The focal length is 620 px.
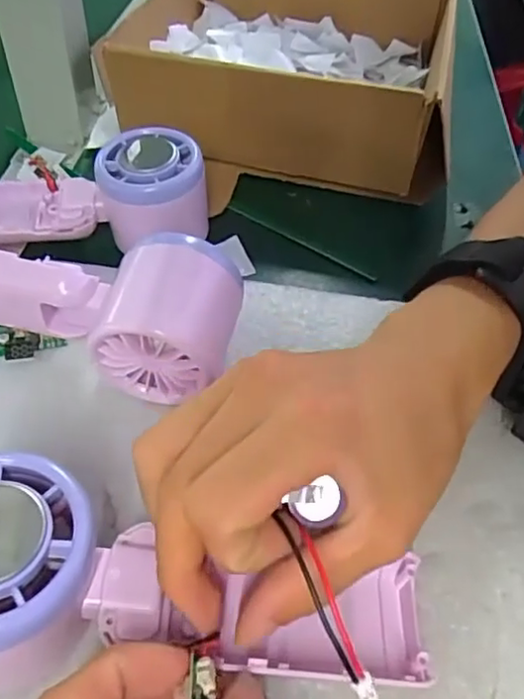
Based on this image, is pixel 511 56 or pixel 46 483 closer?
pixel 46 483

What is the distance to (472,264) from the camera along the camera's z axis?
25.6cm

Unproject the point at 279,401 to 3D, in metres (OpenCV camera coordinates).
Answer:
(0.005, 0.014, 0.179)

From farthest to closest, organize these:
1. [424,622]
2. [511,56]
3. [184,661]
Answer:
[511,56]
[424,622]
[184,661]

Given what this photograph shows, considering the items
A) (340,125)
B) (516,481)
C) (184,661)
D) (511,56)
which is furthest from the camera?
(511,56)

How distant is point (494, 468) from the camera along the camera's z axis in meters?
0.27

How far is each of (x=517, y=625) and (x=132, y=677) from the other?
0.447 feet

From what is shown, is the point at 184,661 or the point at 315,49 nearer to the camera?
the point at 184,661

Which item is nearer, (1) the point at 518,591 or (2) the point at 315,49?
(1) the point at 518,591

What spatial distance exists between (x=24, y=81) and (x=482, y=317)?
32.3 centimetres

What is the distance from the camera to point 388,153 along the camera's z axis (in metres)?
0.37

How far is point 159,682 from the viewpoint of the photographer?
0.18m

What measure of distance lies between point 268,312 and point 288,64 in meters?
0.26

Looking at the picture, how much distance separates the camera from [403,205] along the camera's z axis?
1.289 feet

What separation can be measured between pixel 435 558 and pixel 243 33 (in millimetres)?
409

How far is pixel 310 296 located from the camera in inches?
12.60

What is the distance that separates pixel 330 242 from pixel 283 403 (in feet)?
0.68

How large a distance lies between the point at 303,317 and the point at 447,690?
6.52 inches

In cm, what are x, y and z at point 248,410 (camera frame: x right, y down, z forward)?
(-0.4, 1.7, 18.7)

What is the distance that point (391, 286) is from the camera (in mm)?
339

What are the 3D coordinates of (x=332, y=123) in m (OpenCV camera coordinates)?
(0.042, -0.137, 0.364)

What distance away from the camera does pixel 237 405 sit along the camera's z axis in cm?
19.2

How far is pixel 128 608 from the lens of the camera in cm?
19.8
